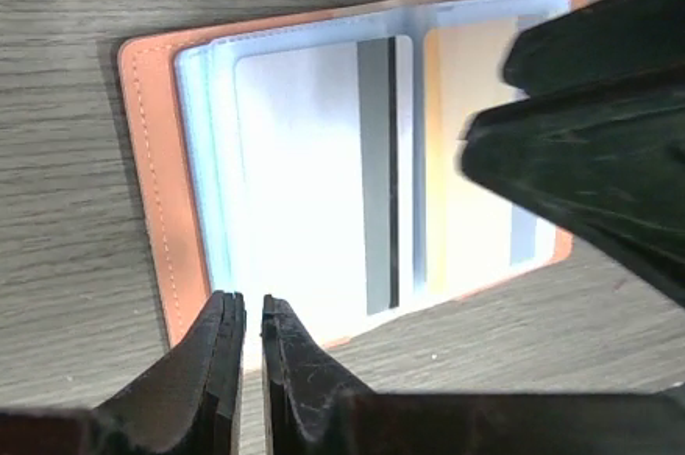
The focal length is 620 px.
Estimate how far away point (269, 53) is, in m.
0.16
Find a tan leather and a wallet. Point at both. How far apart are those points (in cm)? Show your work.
Tan leather: pixel (145, 59), depth ≈ 14.9 cm
Wallet: pixel (295, 137), depth ≈ 16.8 cm
Difference across the image ≈ 4.1 cm
Depth difference = 16.8 - 14.9 = 1.9 cm
Distance = √(difference across the image² + depth difference²) = √(4.1² + 1.9²) = 4.5 cm
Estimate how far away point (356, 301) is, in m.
0.19
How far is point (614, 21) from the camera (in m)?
0.13
